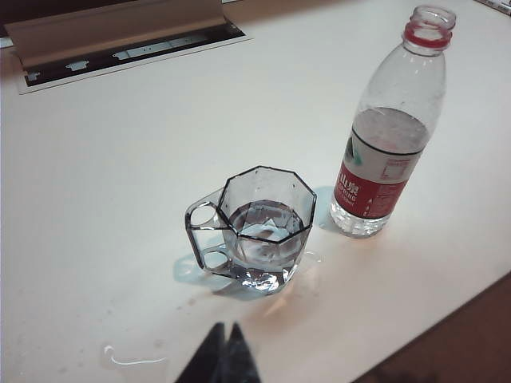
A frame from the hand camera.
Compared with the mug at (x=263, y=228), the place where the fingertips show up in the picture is lower.
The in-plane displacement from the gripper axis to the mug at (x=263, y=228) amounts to 0.8cm right and 12.9cm down.
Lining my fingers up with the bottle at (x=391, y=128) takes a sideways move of 11.3cm right.
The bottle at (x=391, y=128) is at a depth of 29.7cm.
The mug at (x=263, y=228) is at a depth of 36.4cm.
